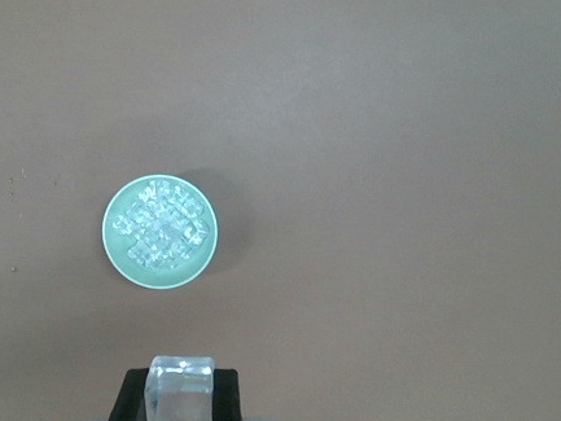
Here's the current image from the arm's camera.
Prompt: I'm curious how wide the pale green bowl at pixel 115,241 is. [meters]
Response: 0.136 meters

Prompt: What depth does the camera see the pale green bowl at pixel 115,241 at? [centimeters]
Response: 60.1 centimeters

